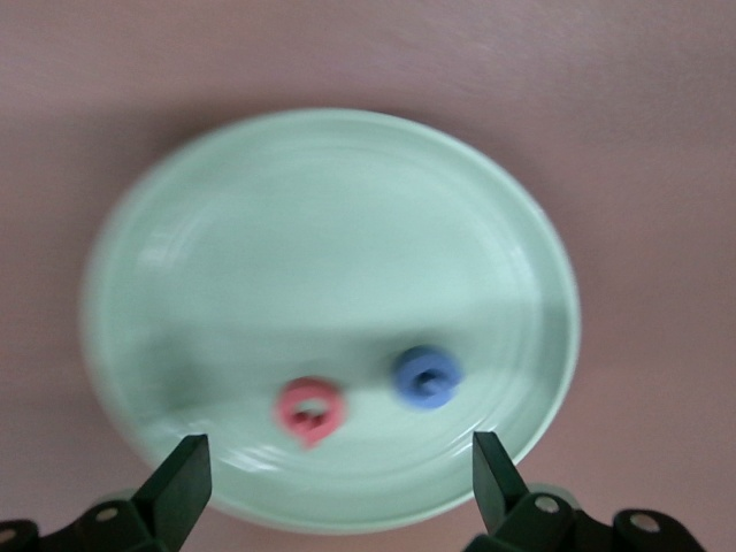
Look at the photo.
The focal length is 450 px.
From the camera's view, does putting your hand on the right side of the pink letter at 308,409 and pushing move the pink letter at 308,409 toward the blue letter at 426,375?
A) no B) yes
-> A
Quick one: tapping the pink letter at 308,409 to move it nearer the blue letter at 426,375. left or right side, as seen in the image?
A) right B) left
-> B
